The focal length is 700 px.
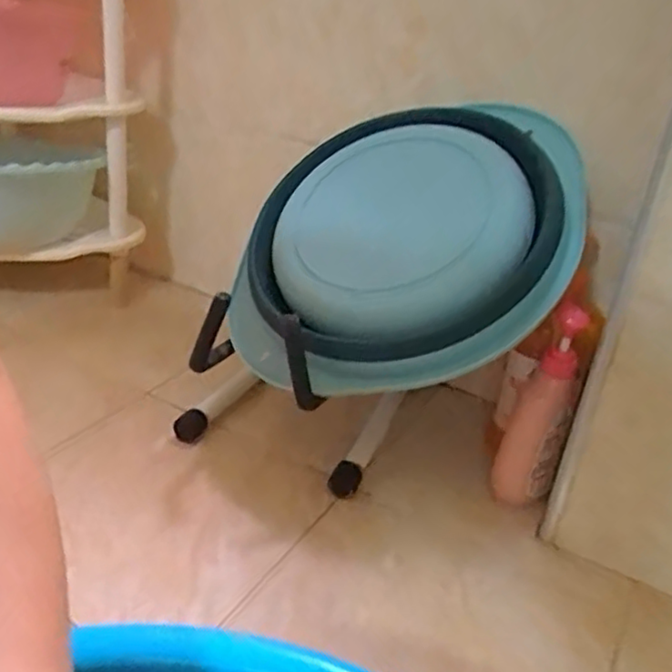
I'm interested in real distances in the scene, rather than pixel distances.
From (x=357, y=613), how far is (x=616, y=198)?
1.560 feet

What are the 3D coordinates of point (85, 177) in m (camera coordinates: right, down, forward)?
(-0.384, -0.243, 1.078)

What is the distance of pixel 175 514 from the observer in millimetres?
705

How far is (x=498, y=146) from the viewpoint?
739 mm

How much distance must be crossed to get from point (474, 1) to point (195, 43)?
0.42m

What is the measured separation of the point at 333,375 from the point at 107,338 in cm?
45.1

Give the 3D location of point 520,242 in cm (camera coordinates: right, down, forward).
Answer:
(17.9, -9.1, 68.2)

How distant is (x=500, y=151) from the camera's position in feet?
2.42

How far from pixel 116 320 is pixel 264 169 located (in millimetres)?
317

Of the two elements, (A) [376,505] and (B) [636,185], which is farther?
(A) [376,505]

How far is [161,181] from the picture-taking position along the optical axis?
3.689 feet

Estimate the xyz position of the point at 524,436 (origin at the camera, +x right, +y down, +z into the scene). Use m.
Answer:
(0.208, 0.111, 0.775)

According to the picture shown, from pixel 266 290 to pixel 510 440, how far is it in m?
0.32

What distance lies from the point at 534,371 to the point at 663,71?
1.105 feet

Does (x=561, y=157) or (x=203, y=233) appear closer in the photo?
(x=561, y=157)

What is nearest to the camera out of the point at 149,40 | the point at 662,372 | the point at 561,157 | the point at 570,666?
the point at 570,666

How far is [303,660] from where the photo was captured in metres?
0.38

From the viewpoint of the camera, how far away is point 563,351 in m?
0.71

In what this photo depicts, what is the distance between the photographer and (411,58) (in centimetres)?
87.3

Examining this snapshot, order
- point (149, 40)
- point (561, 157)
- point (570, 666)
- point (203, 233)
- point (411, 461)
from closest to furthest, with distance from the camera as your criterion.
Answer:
point (570, 666)
point (561, 157)
point (411, 461)
point (149, 40)
point (203, 233)

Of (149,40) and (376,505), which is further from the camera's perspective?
(149,40)

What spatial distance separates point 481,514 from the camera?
76.1 cm

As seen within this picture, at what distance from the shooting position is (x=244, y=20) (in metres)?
0.97
